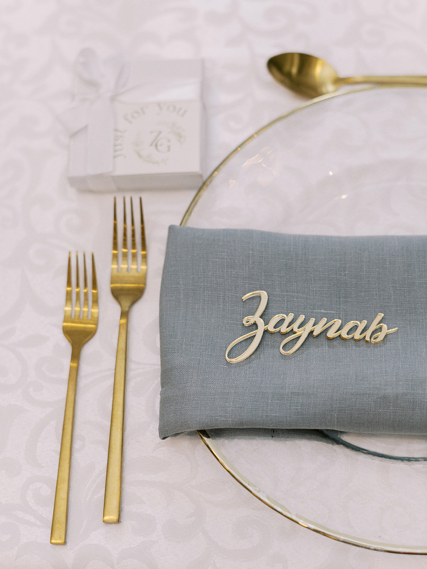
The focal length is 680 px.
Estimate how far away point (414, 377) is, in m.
0.373
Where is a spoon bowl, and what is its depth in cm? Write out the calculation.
Location: (303, 74)
Edges: (267, 62), (338, 85)
Apparent size = sqrt((338 - 267)**2 + (85 - 62)**2) = 75 px
Physical size ~ 5.6 cm
Distance from the camera = focal length * physical size / apparent size = 680 * 5.6 / 75 = 50.8 cm
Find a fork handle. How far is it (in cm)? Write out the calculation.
Location: (116, 431)
Edges: (111, 523), (125, 309)
Apparent size = sqrt((125 - 111)**2 + (523 - 309)**2) = 214 px
Physical size ~ 12.6 cm
Distance from the camera = focal length * physical size / apparent size = 680 * 12.6 / 214 = 40.0 cm
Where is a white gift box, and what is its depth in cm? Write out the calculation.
Location: (135, 125)
Edges: (70, 139), (203, 108)
Apparent size = sqrt((203 - 70)**2 + (139 - 108)**2) = 137 px
Physical size ~ 9.6 cm
Distance from the camera = focal length * physical size / apparent size = 680 * 9.6 / 137 = 47.6 cm
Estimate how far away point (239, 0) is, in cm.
55.5
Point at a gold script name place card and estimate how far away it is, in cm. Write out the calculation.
Location: (304, 331)
Edges: (227, 348), (396, 328)
Apparent size = sqrt((396 - 227)**2 + (348 - 328)**2) = 170 px
Physical size ~ 9.6 cm
Distance from the camera = focal length * physical size / apparent size = 680 * 9.6 / 170 = 38.4 cm
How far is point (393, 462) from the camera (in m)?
0.375
